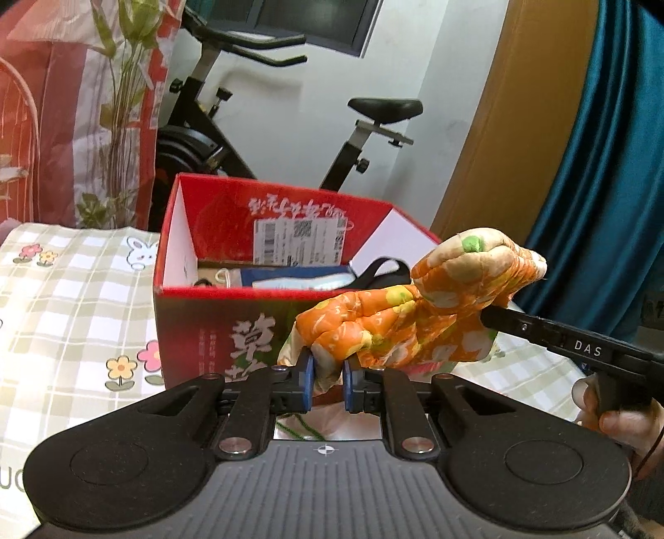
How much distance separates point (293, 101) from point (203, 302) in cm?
119.9

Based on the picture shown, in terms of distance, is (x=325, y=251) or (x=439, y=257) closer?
(x=439, y=257)

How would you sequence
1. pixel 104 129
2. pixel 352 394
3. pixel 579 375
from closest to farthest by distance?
pixel 352 394
pixel 579 375
pixel 104 129

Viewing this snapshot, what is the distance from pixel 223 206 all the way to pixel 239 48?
3.230ft

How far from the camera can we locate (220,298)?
0.545ft

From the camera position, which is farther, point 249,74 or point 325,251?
point 249,74

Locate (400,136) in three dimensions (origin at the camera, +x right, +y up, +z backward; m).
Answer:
(0.252, 0.491, -0.955)

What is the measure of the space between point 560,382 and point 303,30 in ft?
4.959

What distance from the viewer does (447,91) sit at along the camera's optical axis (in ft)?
2.985

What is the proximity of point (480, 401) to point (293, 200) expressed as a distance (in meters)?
0.347

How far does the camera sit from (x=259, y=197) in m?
0.367

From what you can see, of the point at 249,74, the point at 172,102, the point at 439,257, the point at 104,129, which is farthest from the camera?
the point at 249,74

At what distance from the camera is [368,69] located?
1.053 meters

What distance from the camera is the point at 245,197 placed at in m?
0.360

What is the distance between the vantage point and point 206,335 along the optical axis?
177 mm

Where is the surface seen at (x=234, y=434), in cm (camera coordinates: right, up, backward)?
(-2.1, -3.5, -6.3)

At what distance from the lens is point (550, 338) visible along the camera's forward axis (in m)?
0.170

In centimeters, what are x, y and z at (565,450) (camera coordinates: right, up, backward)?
(5.3, -3.8, -4.6)

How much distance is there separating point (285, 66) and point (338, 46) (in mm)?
283

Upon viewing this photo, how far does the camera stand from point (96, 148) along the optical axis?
1.663 feet

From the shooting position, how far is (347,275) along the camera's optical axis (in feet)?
1.401

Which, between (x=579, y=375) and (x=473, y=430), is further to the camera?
(x=579, y=375)

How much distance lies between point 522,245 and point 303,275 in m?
0.753
